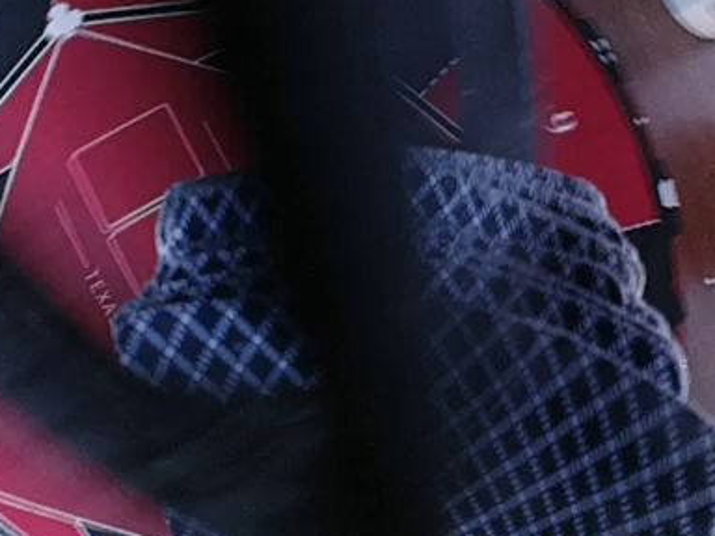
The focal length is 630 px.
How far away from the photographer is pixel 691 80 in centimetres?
32.0

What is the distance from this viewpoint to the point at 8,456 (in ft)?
0.78

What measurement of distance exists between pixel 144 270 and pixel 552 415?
0.22 m

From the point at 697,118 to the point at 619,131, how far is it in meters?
0.06

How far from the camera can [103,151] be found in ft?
0.81

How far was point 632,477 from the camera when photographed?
5.7 centimetres

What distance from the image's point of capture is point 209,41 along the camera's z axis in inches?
10.12

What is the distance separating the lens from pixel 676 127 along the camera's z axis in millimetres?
316

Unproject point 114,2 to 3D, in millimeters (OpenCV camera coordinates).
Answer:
(-108, -114, 247)

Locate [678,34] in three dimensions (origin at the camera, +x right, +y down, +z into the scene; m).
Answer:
(0.189, -0.133, 0.319)

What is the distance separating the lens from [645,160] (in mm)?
307

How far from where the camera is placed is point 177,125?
10.00 inches

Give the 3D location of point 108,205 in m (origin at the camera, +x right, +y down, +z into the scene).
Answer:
(-0.103, -0.024, 0.248)

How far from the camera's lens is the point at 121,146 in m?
0.25

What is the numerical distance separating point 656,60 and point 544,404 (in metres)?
0.32

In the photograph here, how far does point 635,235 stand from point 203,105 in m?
0.22
